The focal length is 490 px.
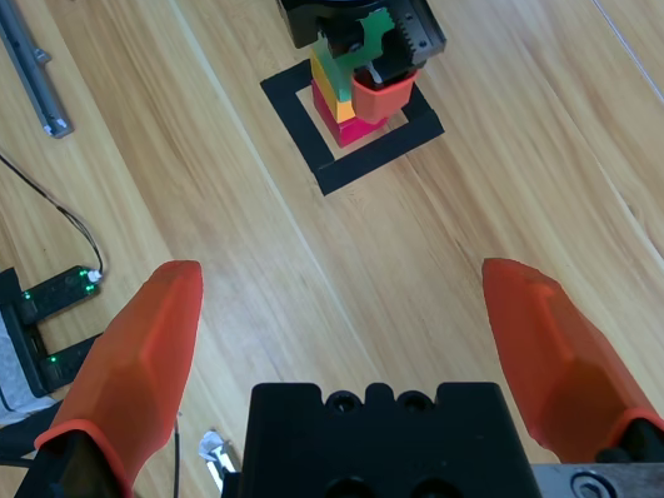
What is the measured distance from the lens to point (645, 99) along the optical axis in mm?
367

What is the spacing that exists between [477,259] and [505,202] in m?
0.048

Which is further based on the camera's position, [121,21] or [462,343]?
[121,21]

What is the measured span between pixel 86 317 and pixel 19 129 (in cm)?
15.6

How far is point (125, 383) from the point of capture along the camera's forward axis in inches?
3.84

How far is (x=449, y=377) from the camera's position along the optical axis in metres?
0.344

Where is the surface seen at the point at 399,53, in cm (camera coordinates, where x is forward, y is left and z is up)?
(20.3, -2.8, 8.1)

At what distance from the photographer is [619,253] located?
35.3cm

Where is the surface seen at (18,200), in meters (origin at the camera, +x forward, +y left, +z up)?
(0.363, 0.237, 0.036)

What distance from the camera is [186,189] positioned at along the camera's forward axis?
36.3 centimetres

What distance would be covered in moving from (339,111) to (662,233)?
0.817 ft

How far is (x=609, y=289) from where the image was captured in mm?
350

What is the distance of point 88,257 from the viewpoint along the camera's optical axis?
0.357 m

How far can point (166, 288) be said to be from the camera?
0.119 metres

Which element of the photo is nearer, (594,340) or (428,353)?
(594,340)

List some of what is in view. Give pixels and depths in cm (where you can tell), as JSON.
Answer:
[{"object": "metal rail", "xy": [10, 33], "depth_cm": 36.5}, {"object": "thin cable", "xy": [11, 169]}]

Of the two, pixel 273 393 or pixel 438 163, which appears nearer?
pixel 273 393

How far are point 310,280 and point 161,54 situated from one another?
211mm
